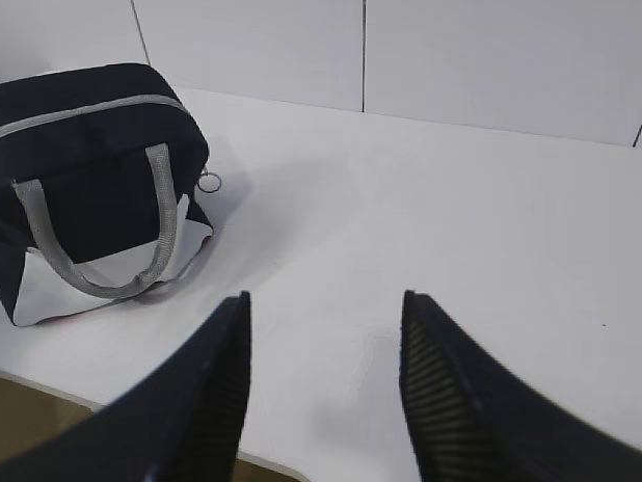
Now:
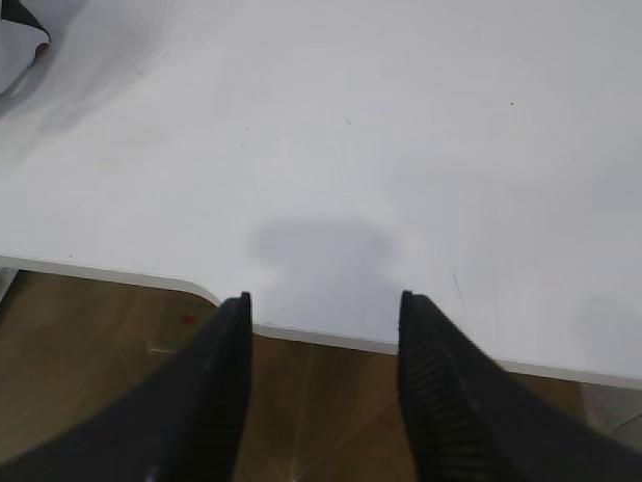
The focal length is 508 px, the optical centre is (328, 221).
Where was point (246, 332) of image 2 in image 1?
on the gripper
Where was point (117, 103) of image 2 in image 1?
[257, 291]
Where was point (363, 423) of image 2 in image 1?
out of view
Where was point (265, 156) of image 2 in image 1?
[370, 353]
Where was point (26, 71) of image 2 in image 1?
[192, 258]
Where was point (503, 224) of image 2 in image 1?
hidden
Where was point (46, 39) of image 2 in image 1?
[210, 233]
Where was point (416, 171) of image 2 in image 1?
hidden
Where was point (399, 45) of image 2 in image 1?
[498, 254]
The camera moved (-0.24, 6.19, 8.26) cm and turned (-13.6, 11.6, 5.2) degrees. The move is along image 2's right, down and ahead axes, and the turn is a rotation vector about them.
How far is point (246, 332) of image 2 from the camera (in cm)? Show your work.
Same point in image 1: it moves with the camera, so can't triangulate
Depth ≈ 10.8 cm
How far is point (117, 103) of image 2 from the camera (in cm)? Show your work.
Same point in image 1: (257, 291)
Lens distortion: small
Without the rotation = (257, 291) rotated by (13.6, -11.6, -5.2) degrees = (149, 181)
Parallax in y = 181 - 103 = 78 px
Pixels from centre = 181 - 221 = -40 px
Depth = (focal length * move down - pixels from centre * move ahead) / parallax = (508 * 6.19 - (-40) * 8.26) / 78 = (3144.52 - (-330.4)) / 78 = 3474.92 / 78 = 44.6 cm
